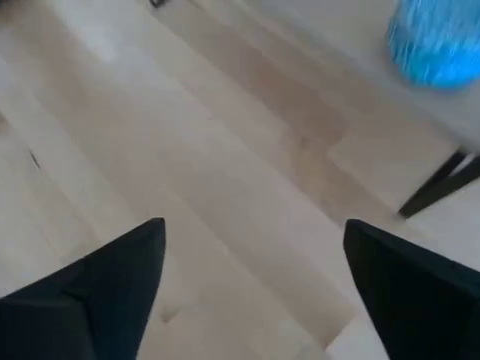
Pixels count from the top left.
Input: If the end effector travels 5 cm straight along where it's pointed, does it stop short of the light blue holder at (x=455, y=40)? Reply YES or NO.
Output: YES
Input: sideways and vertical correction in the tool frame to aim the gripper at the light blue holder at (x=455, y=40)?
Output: right: 10.1 cm, up: 6.4 cm
